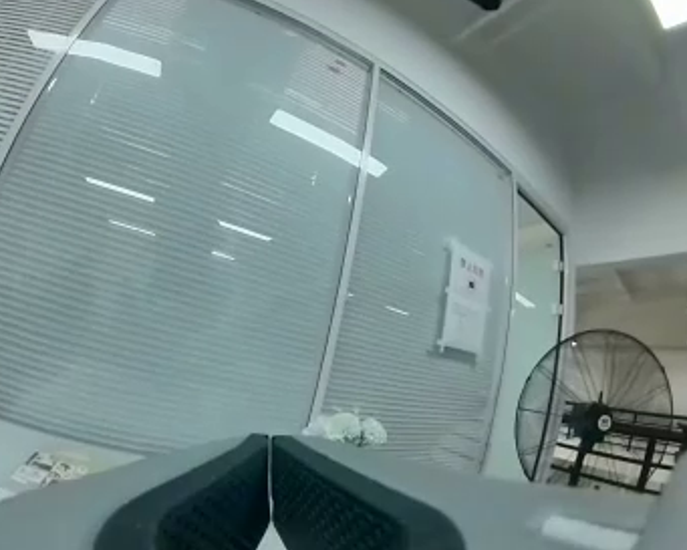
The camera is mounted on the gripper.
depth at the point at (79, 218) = 59 cm.
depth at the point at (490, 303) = 152 cm.
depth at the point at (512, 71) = 208 cm.
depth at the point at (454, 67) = 168 cm.
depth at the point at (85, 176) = 60 cm.
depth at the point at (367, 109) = 118 cm.
